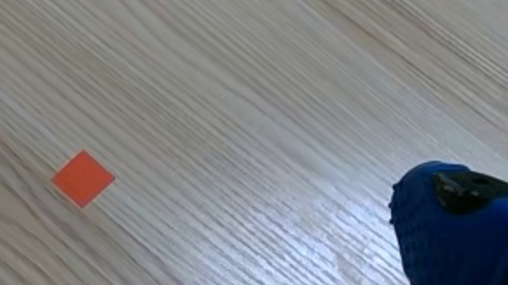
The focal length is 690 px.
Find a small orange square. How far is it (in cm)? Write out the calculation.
Pixel: (84, 179)
Edge pixels: (67, 194), (98, 163)
Span in pixels = √((98 − 67)² + (194 − 163)²) = 44 px
True span ≈ 2.0 cm
Distance = focal length × true span ÷ span in pixels = 690 × 2.0 ÷ 44 = 31.4 cm
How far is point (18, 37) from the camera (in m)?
0.324
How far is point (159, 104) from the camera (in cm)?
32.5
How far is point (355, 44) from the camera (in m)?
0.359
